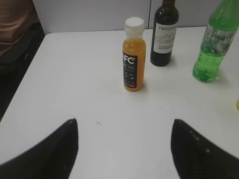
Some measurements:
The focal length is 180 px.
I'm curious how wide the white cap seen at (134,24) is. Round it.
0.04 meters
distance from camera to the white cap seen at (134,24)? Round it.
0.35 meters
